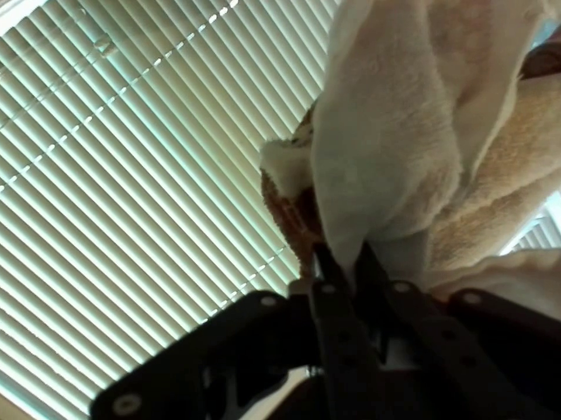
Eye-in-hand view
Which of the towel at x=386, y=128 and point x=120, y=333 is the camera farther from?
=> Point x=120, y=333
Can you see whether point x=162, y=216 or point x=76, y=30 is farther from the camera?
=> Point x=162, y=216
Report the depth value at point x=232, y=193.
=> 626 millimeters
